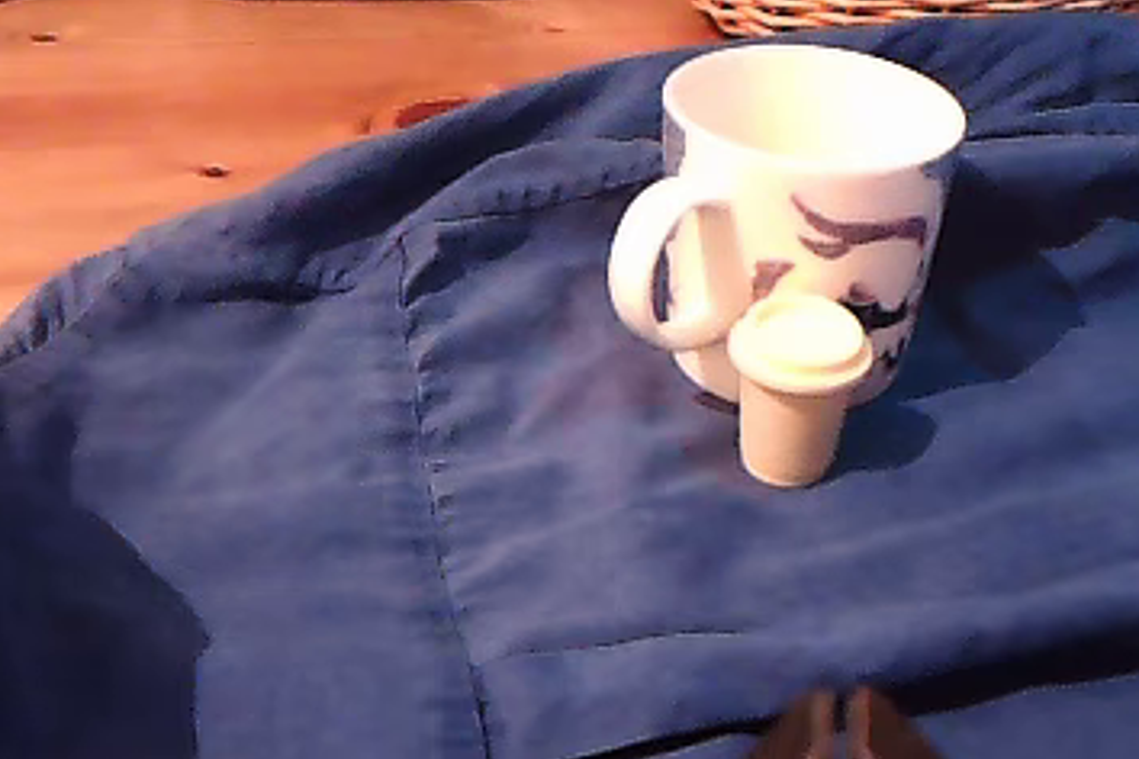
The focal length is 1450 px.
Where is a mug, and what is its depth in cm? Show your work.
Pixel: (780, 178)
Endpoints: (652, 186), (927, 264)
Size in pixels = √((927 - 652)² + (264 - 186)²) = 286 px
Actual size ≈ 7.9 cm
Depth = focal length · actual size / size in pixels = 1450 · 7.9 / 286 = 40.1 cm
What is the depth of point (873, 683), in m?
0.306
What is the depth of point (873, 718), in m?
0.123
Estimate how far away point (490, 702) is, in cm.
30.3
